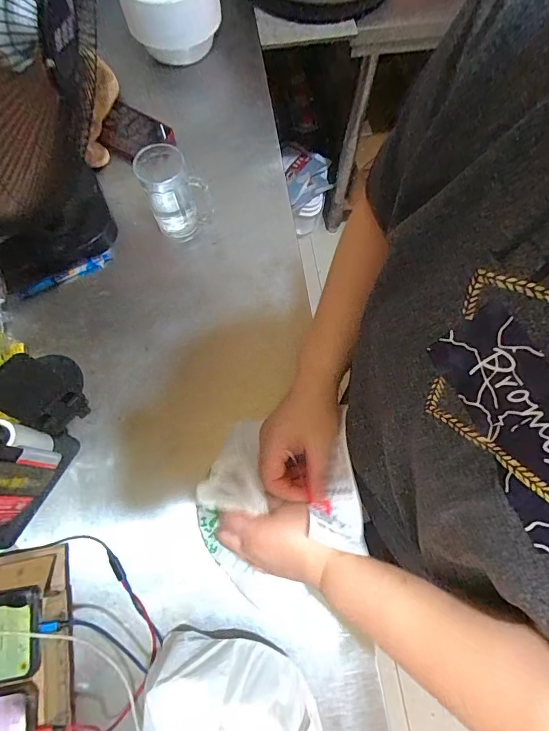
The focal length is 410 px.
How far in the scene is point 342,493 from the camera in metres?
0.411

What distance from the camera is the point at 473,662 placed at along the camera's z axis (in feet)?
0.934

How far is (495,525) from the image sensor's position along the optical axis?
0.231 m

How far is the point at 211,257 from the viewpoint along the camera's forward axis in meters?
0.662

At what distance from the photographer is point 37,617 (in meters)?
0.400

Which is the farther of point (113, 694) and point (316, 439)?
point (113, 694)

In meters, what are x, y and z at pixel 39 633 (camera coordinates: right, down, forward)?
(-0.225, 0.257, 0.394)

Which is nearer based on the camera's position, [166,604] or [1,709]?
[1,709]

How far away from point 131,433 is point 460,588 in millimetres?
422

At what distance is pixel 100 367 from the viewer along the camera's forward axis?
58.2 centimetres

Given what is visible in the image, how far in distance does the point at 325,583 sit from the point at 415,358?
218mm

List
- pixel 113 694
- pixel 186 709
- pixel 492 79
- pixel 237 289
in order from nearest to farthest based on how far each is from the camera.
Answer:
pixel 492 79 → pixel 186 709 → pixel 113 694 → pixel 237 289

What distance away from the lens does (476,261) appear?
21.7 cm

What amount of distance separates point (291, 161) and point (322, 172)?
5.42 inches

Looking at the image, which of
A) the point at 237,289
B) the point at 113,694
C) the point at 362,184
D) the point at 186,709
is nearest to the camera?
the point at 186,709

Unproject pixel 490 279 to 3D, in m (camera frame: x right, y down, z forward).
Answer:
(0.112, -0.045, 0.213)

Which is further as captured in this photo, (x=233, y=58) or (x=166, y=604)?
(x=233, y=58)

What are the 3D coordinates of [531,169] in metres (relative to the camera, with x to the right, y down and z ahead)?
(0.120, -0.092, 0.193)

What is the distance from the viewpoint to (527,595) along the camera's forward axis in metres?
0.226

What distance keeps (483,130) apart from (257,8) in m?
1.154

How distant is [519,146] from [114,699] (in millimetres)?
620

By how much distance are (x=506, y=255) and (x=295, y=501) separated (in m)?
0.277

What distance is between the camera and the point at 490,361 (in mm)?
226
